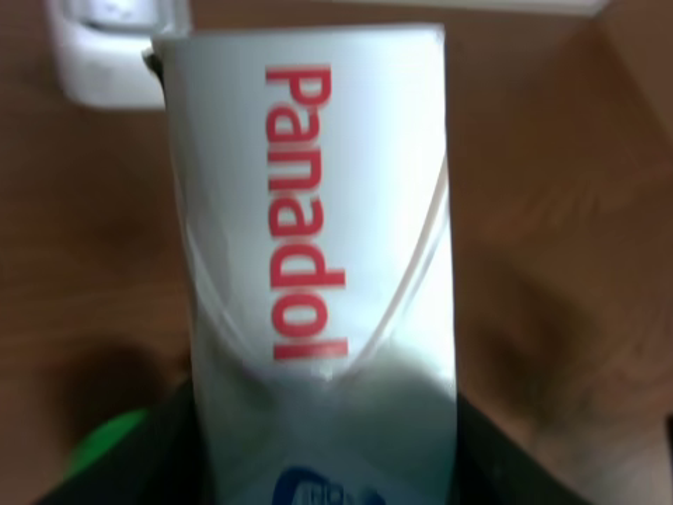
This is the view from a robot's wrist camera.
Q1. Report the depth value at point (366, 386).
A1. About 6.9 centimetres

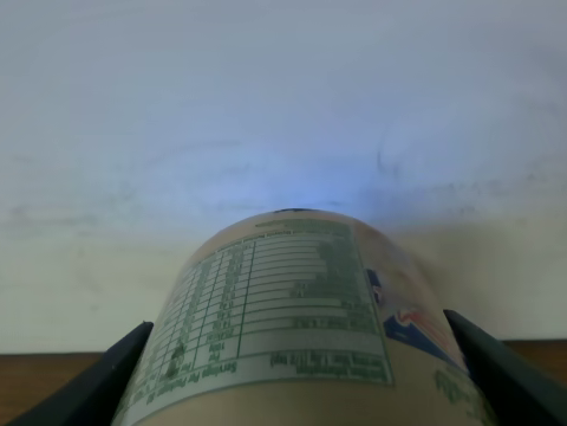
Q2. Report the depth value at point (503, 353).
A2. About 7.0 centimetres

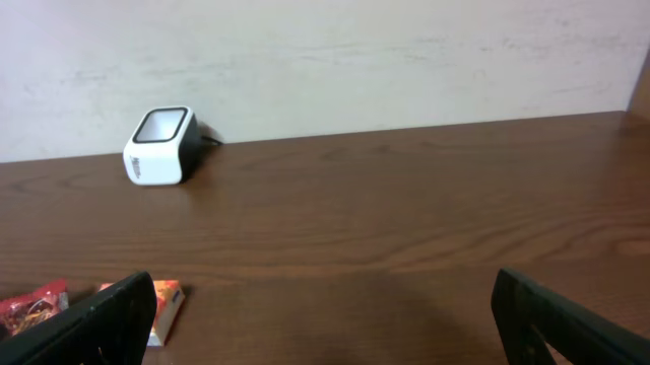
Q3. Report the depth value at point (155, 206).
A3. About 44.2 centimetres

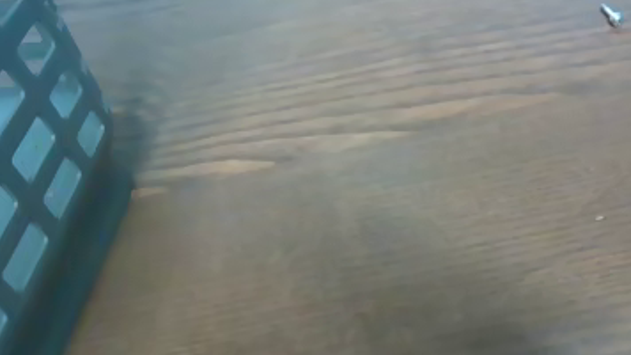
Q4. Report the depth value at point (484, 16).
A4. About 35.8 centimetres

